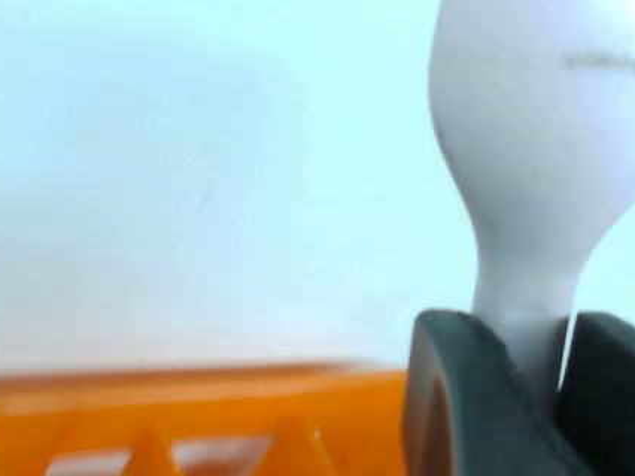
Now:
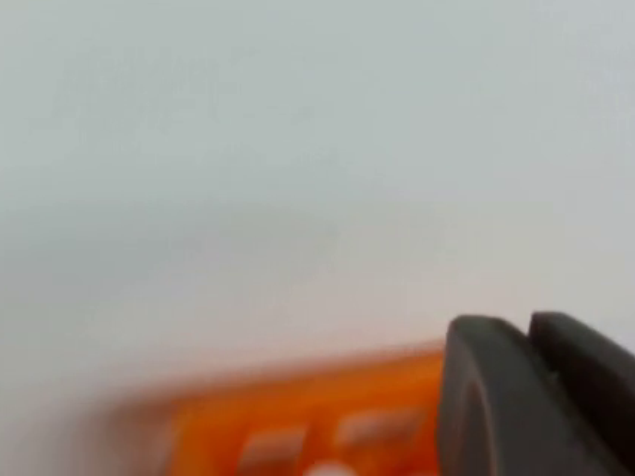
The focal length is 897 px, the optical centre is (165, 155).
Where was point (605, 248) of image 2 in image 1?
[474, 268]
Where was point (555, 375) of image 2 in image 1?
on the gripper
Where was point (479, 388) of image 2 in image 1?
on the gripper
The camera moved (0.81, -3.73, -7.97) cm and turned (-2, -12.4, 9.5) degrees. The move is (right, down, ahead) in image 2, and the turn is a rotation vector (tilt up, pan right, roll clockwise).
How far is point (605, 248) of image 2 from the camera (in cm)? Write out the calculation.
Match in image 1: (474, 268)
Lens distortion: small
With the camera's turn undone = (474, 268) rotated by (2, 12.4, -9.5) degrees = (725, 172)
Parallax in x = 725 - 605 = 120 px
Pixels from centre = 725 - 165 = 560 px
Depth = (focal length * move right - pixels from centre * move ahead) / parallax = (897 * 0.81 - 560 * (-7.97)) / 120 = (726.57 - (-4463.2)) / 120 = 5189.77 / 120 = 43.2 cm
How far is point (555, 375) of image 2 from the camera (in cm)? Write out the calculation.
Match in image 1: it moves with the camera, so can't triangulate
Estimated depth ~ 9.6 cm
